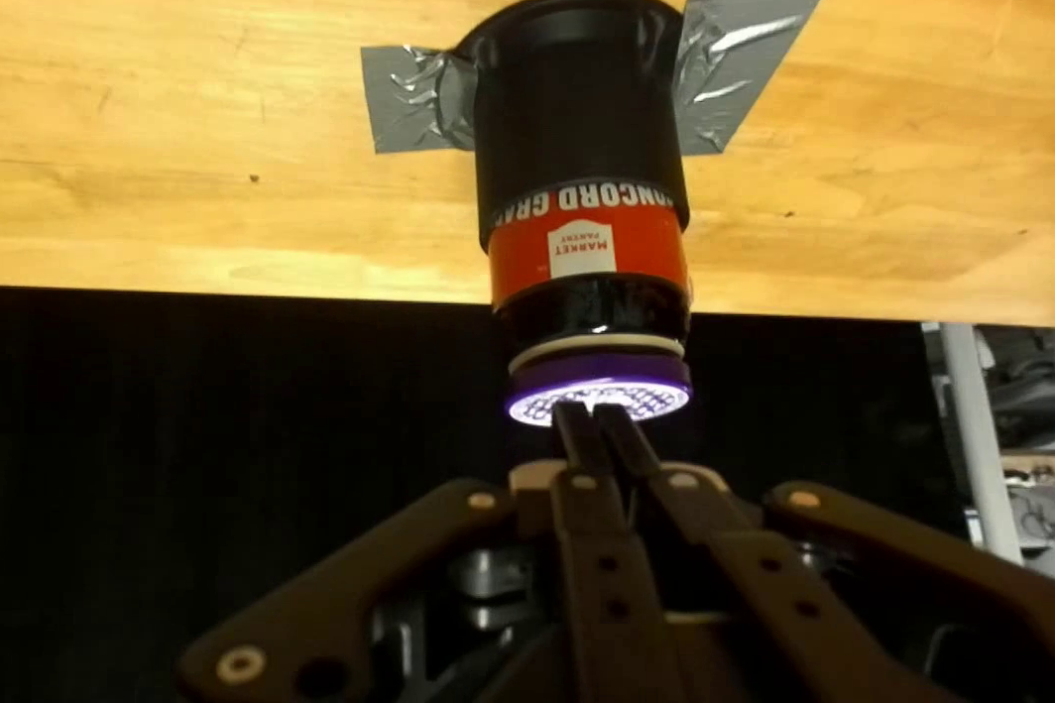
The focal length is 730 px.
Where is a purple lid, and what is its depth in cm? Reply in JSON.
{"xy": [639, 382], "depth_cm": 23.1}
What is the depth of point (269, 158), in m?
0.34
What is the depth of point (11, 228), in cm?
39.3
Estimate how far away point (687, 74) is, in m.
0.30
